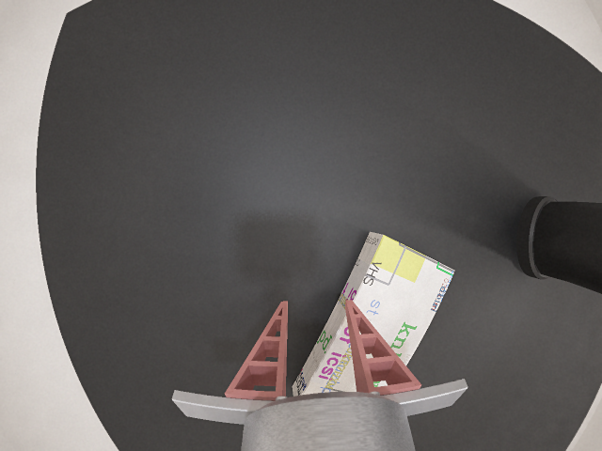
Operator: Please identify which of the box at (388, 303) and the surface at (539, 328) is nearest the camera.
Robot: The box at (388, 303)
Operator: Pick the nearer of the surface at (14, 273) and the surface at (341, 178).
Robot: The surface at (341, 178)
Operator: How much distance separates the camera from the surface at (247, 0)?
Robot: Approx. 167 mm
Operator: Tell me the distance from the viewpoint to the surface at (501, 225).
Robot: Approx. 202 mm
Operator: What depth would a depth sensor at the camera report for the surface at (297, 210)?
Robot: Approx. 182 mm
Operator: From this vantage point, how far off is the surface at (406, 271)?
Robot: Approx. 164 mm
